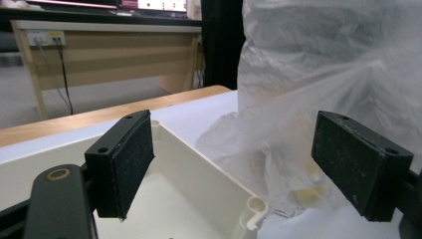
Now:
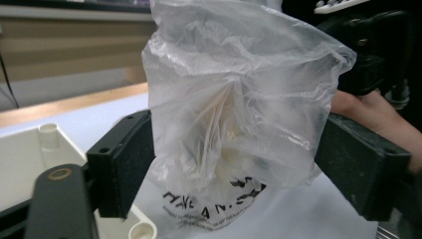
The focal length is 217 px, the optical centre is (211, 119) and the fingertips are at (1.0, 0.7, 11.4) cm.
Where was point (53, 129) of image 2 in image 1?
[157, 125]
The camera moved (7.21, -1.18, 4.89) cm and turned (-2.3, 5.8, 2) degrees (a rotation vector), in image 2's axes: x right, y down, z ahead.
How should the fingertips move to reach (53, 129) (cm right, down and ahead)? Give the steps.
Match in image 1: (157, 125)
Lens distortion: small
With the camera's turn undone = (157, 125) rotated by (2.3, -5.8, -2) degrees = (133, 119)
Parallax in x = 133 - 53 = 80 px
Pixels from centre = 133 - 211 = -78 px
Depth = (focal length * move right - pixels from centre * move ahead) / parallax = (217 * 7.21 - (-78) * 4.89) / 80 = (1564.57 - (-381.42)) / 80 = 1945.99 / 80 = 24.3 cm
Right of the camera ~ -17.9 cm
Down from the camera ~ 1.2 cm
Offset = (right, down, depth) - fingertips = (-17.9, 1.2, 24.3) - (1.0, 0.7, 11.4) = (-18.9, 0.5, 12.9) cm
Between the fingers? no
